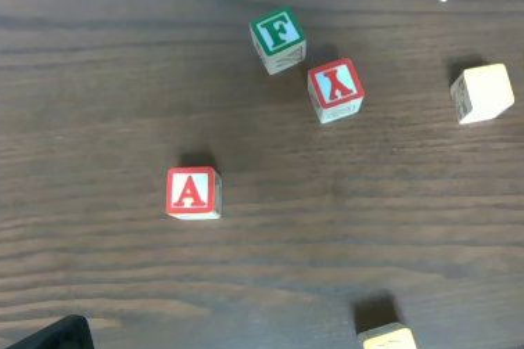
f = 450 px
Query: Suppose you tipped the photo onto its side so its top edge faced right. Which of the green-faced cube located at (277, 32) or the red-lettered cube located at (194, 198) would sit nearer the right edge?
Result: The green-faced cube
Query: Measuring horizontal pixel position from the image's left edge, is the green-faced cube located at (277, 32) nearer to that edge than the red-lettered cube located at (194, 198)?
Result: No
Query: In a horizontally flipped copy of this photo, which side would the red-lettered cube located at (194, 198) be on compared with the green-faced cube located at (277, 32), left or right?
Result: Right
